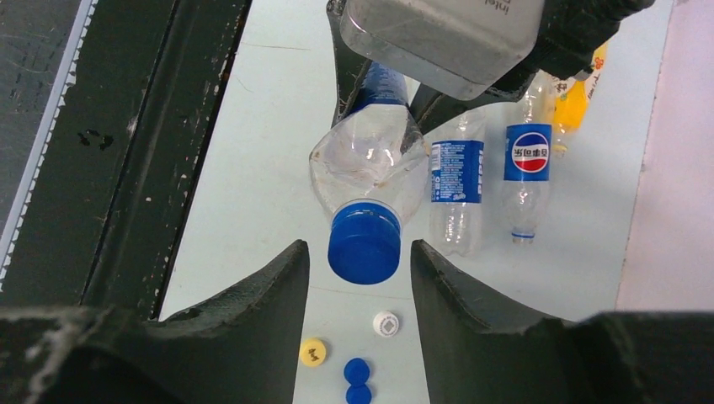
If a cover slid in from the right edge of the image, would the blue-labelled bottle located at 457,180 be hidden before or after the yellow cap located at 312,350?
before
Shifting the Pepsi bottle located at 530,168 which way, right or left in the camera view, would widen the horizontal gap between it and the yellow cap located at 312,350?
right
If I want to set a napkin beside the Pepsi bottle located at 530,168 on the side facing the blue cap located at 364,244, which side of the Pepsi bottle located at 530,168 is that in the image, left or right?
left
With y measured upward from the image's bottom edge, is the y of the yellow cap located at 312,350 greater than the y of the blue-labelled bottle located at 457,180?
no
